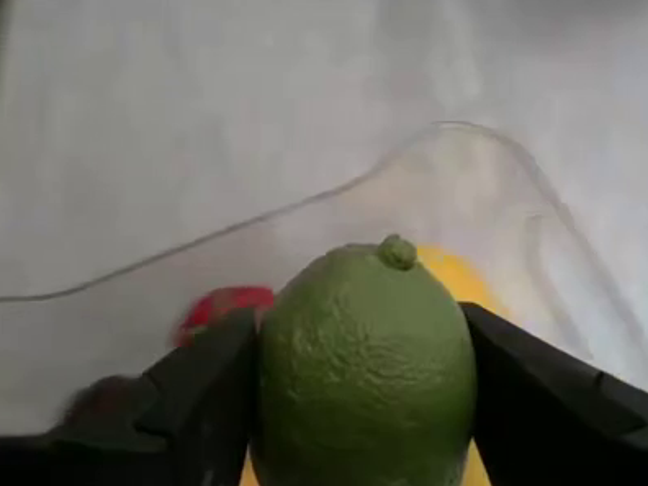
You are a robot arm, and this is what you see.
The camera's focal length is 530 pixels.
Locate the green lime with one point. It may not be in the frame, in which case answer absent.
(367, 375)
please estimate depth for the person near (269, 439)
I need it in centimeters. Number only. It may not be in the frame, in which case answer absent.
absent
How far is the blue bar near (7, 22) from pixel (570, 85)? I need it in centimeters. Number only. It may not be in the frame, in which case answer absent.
absent
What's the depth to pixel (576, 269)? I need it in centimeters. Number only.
30.9
